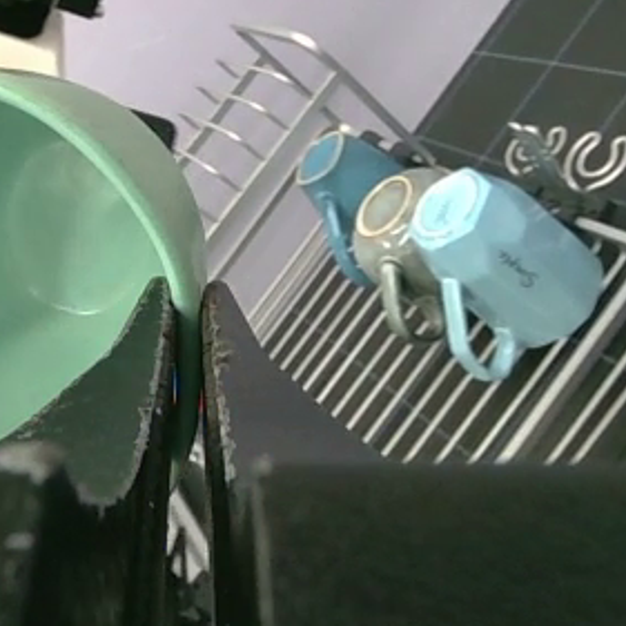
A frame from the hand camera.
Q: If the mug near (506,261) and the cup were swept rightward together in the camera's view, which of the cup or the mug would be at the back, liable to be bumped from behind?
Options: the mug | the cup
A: the cup
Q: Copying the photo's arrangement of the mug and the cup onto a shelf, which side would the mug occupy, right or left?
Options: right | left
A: right
